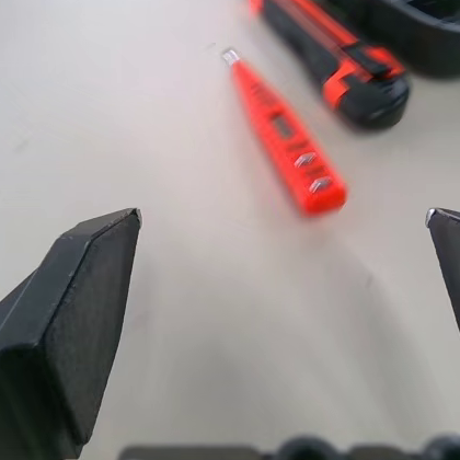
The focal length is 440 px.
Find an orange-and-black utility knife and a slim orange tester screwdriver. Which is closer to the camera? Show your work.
Orange-and-black utility knife: pixel (364, 84), depth ≈ 17.7 cm
Slim orange tester screwdriver: pixel (318, 188), depth ≈ 14.3 cm
Compare the depths: 14.3 < 17.7
Closer to the camera: slim orange tester screwdriver
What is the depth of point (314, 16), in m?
0.212
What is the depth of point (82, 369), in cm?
6.9
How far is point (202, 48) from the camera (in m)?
0.203
